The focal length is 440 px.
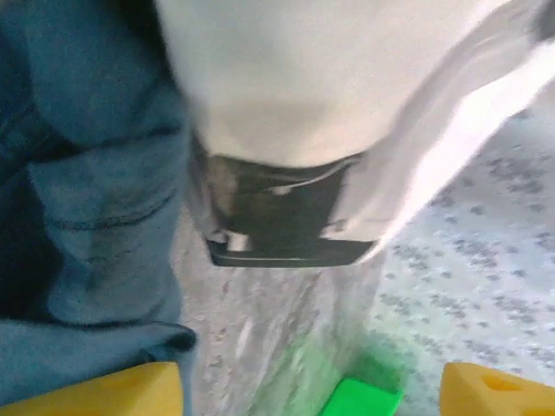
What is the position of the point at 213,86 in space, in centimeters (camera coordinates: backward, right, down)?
(-7.8, -1.1, -2.1)

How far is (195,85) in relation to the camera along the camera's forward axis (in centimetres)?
8.0

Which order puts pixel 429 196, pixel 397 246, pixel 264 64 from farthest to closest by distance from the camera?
pixel 397 246 > pixel 429 196 > pixel 264 64

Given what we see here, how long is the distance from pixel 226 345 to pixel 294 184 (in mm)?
179

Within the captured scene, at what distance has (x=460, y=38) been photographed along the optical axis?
3.78 inches

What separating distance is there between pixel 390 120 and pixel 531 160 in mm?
311

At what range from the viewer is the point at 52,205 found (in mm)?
90

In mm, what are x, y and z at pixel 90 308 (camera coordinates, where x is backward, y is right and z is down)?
(-95, -40, 22)

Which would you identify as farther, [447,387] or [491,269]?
[491,269]

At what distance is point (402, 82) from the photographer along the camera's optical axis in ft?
0.307

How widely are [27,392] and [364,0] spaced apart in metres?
0.107

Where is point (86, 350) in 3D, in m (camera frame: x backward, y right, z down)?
(-0.100, -0.043, 0.032)

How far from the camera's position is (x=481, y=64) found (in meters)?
0.124

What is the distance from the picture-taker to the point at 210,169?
0.099m

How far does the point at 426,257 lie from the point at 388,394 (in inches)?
11.39

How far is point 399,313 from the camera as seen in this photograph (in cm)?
61.9

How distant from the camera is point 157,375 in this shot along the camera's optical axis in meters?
0.082

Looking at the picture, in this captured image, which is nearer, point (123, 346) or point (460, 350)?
point (123, 346)

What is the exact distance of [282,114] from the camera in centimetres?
8.2

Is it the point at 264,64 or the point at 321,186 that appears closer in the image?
the point at 264,64

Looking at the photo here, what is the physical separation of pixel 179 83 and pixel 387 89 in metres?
0.042

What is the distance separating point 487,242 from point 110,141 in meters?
0.434

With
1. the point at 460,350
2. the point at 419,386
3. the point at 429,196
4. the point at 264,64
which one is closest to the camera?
the point at 264,64
